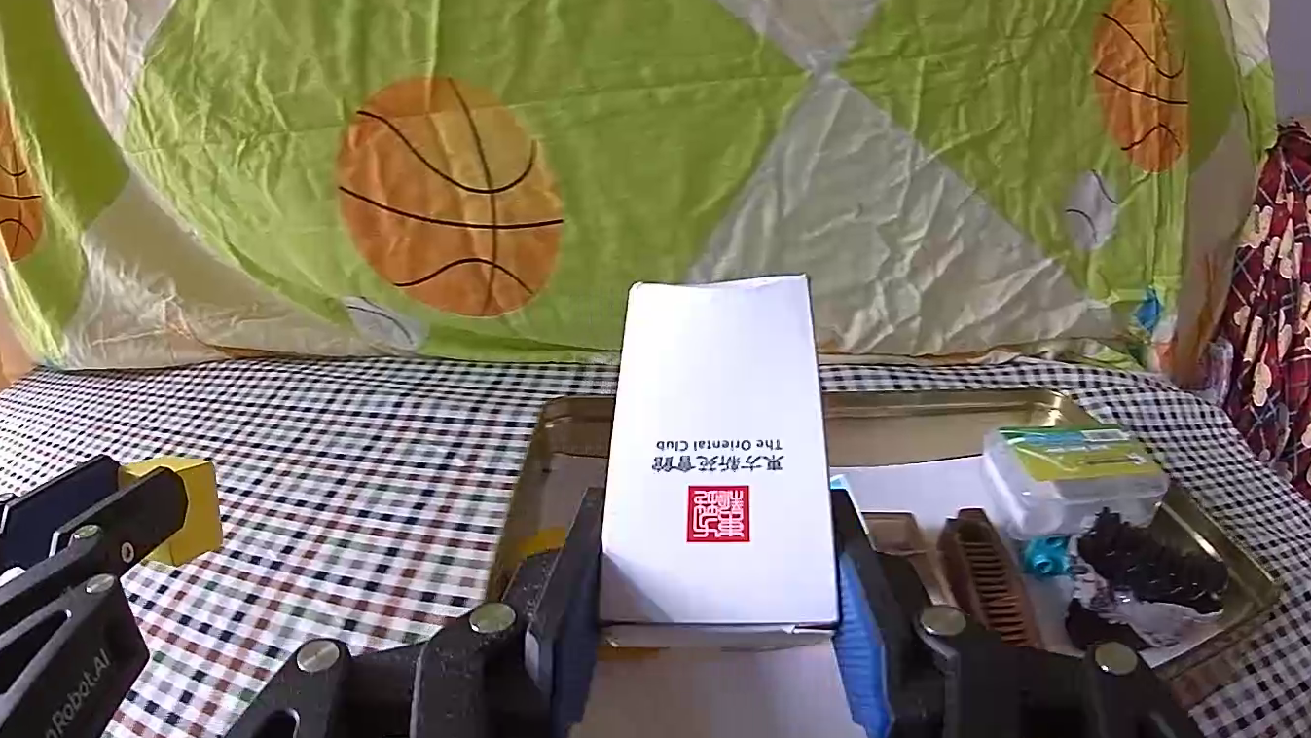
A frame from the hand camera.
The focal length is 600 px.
Give me the range from the camera to the sun block at (205, 490).
approx. 5.2 inches
I'm about to grab the white box at (718, 538). How wide is it?
approx. 1.6 inches
